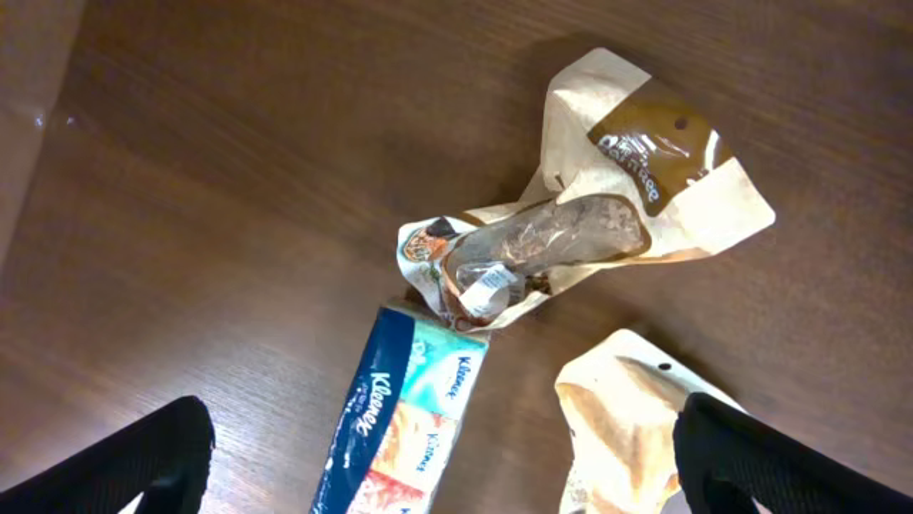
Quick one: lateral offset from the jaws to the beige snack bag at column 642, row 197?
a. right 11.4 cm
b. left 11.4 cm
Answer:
a. right 11.4 cm
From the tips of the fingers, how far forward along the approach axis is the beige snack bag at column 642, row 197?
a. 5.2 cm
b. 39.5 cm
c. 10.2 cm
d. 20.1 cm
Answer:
d. 20.1 cm
